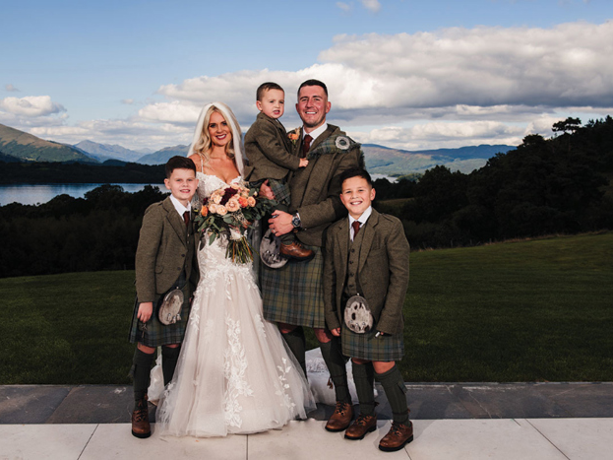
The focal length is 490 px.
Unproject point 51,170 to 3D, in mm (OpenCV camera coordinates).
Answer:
(-40450, -9370, 76693)

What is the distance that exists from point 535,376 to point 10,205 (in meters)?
51.2

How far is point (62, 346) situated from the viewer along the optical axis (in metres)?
6.74

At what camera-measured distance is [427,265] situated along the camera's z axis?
67.8ft

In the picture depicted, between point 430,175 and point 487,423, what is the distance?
56.0 m

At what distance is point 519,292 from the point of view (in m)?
12.7

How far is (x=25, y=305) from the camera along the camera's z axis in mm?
10064

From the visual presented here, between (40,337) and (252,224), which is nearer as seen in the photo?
(252,224)

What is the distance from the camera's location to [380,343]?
11.9 feet

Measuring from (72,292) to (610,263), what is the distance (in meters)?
20.7

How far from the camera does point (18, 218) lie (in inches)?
1569

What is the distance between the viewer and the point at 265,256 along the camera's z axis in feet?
13.0

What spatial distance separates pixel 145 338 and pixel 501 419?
3.06 meters

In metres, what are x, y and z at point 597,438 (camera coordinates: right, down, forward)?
(2.29, 1.64, 3.84)

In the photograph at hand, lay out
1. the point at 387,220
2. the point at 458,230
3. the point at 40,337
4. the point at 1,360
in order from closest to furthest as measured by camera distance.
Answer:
1. the point at 387,220
2. the point at 1,360
3. the point at 40,337
4. the point at 458,230

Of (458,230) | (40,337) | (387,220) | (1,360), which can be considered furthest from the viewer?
(458,230)

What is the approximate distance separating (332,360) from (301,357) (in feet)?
1.33

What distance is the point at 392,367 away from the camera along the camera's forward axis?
3.70 meters

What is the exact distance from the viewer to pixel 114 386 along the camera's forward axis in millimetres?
4908

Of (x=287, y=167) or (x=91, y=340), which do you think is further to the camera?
(x=91, y=340)

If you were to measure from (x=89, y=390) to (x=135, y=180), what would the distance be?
62.0 metres

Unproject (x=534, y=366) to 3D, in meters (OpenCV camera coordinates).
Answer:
(2.80, 1.68, 5.99)

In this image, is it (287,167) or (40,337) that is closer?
(287,167)
